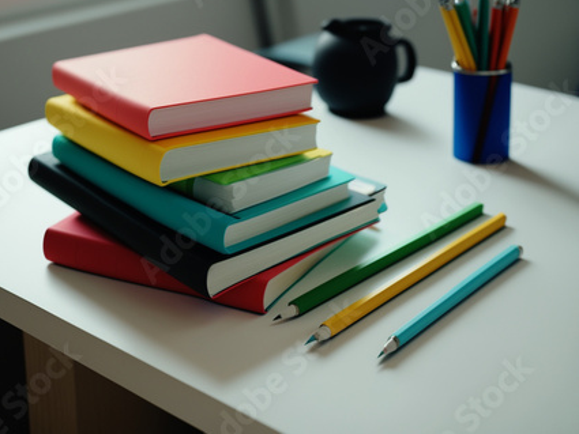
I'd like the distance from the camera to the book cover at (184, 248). That's 675 millimetres.
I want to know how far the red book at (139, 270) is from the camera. The camera is 710 millimetres from the red book at (139, 270).
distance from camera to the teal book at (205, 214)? Estimated at 675 millimetres.
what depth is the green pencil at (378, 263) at The depth is 723 millimetres.
